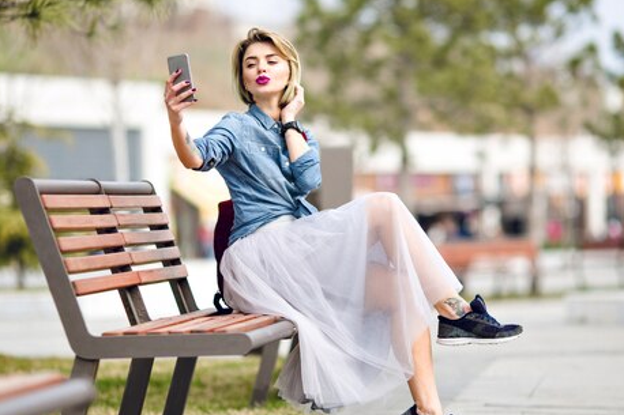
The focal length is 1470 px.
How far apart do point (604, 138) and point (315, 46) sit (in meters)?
12.5

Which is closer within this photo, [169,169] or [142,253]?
[142,253]

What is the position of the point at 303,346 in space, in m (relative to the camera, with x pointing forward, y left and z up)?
(5.01, 0.03, -0.47)

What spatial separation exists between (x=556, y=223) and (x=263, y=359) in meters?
52.5

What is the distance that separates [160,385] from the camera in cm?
879

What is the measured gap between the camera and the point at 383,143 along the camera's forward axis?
3457cm

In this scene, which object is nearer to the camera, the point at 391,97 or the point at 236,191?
the point at 236,191

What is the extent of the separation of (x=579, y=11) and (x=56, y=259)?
81.9 ft

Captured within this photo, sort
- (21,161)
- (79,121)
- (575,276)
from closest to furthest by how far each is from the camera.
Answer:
1. (21,161)
2. (575,276)
3. (79,121)

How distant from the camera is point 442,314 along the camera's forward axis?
523 cm

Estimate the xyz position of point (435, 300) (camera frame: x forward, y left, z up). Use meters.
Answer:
(5.21, -0.44, -0.33)

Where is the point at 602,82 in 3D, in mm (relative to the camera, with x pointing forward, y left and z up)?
(36478, -7233, 3117)

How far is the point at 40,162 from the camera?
75.0 ft

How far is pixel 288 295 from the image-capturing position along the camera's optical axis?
5234mm

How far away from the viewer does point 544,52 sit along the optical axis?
31713 millimetres

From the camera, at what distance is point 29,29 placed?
299 inches

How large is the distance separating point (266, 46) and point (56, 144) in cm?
3252

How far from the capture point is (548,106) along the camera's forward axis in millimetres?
29740

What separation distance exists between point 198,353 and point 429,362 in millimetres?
1064

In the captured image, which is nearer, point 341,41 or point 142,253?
point 142,253

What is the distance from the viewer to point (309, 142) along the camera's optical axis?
5.66m

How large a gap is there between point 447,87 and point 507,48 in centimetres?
172

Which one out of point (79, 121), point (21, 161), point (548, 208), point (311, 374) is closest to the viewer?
point (311, 374)
